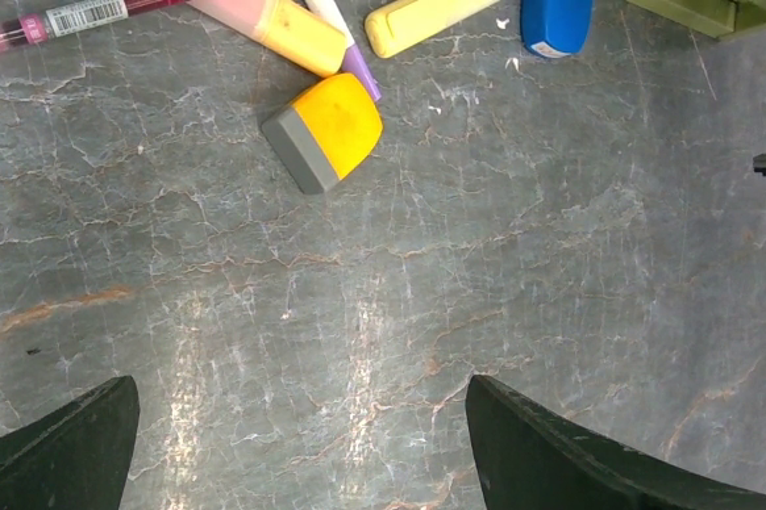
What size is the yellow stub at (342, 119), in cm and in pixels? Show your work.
Actual size: about 4.1 cm
Endpoints: (318, 84), (366, 155)
Size in pixels = sqrt((366 - 318)^2 + (155 - 84)^2) = 86 px
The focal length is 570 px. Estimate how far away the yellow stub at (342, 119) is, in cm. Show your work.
Depth = focal length * actual size / size in pixels = 570 * 4.1 / 86 = 27.2 cm
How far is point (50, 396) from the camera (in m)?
0.245
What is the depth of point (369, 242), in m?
0.317
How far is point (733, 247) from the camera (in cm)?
51.4
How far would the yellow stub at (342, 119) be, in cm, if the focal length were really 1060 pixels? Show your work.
Depth = focal length * actual size / size in pixels = 1060 * 4.1 / 86 = 50.5 cm
